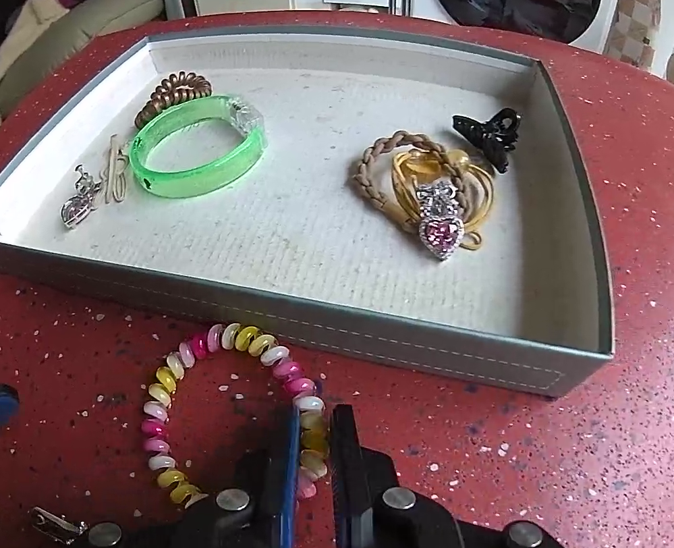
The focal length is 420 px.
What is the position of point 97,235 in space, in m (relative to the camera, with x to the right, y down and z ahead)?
(-0.118, -0.021, 0.182)

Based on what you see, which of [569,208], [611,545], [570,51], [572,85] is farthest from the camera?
[570,51]

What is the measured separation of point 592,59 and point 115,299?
45.3 cm

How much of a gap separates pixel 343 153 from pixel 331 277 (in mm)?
77

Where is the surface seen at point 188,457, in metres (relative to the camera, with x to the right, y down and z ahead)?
(-0.050, 0.062, 0.124)

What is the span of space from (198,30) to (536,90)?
0.778ft

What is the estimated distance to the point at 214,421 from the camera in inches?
5.20

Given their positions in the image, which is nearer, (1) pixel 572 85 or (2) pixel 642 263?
(2) pixel 642 263

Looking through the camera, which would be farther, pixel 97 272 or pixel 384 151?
pixel 384 151

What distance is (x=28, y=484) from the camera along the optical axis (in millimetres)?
114

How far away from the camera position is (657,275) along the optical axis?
16.8cm

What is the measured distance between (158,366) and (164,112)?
15.1cm

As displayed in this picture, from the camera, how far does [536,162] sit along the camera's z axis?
0.20m

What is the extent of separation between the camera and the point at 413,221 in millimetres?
171

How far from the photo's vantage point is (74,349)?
14.9 centimetres

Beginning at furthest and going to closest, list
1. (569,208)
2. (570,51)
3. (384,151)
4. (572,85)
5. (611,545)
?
(570,51)
(572,85)
(384,151)
(569,208)
(611,545)

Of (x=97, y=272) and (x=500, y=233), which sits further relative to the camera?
(x=500, y=233)

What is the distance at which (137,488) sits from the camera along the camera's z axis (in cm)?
11.7

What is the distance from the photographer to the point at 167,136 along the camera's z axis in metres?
0.23

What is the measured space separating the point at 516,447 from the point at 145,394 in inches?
5.34

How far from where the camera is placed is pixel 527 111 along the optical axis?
23.6 cm

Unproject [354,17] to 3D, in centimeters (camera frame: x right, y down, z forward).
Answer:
(2.1, -24.9, 34.7)

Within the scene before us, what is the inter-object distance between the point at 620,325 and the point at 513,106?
0.16m
